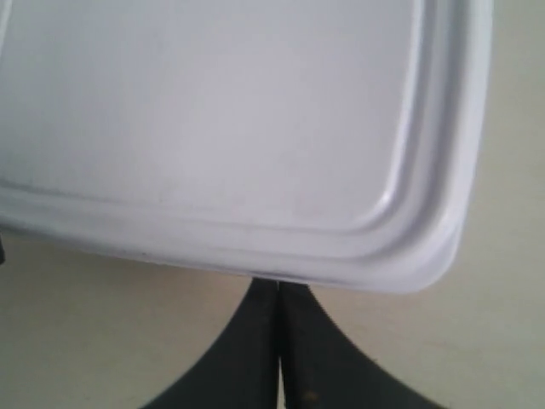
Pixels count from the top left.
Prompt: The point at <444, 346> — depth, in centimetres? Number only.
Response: 14.9

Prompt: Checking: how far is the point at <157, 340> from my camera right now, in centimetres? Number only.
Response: 19.4

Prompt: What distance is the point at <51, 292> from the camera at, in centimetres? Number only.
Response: 22.3

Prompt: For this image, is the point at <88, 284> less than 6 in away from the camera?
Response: no

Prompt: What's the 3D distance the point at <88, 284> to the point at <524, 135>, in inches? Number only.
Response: 8.1

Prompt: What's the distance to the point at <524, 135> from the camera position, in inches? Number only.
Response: 5.9

